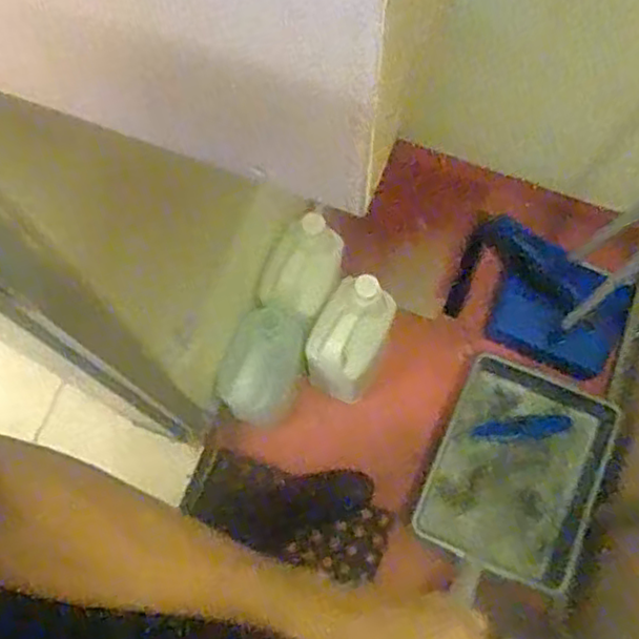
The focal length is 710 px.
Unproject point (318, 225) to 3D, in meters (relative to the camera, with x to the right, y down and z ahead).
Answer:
(0.000, -0.177, 1.357)

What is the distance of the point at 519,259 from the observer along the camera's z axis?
1585mm

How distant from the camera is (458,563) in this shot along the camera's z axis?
4.619 feet

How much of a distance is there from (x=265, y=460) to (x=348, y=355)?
0.402 meters

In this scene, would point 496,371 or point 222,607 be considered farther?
point 496,371

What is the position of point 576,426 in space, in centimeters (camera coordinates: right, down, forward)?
(53.4, 22.2, 146.0)

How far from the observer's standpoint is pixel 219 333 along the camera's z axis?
1.245 metres

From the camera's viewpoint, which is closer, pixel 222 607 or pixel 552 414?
pixel 222 607

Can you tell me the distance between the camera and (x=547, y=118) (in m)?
1.473

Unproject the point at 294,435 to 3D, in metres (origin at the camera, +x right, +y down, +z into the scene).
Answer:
(-0.054, 0.258, 1.582)

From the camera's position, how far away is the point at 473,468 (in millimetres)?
1496

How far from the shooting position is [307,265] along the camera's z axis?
1.373 metres

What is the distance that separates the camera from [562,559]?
1364 millimetres

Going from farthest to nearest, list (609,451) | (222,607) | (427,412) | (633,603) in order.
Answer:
(427,412) → (609,451) → (633,603) → (222,607)

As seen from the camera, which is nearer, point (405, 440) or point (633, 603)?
point (633, 603)

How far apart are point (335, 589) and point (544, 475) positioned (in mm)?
485

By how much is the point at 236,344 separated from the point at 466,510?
0.596 metres

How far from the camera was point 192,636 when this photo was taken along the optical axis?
0.470 m

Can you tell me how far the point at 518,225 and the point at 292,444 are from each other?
70.2 cm

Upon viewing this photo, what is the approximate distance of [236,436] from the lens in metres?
1.549

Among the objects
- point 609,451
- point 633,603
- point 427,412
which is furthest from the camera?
point 427,412

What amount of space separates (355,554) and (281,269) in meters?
0.602

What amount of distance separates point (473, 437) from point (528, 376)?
0.578 feet
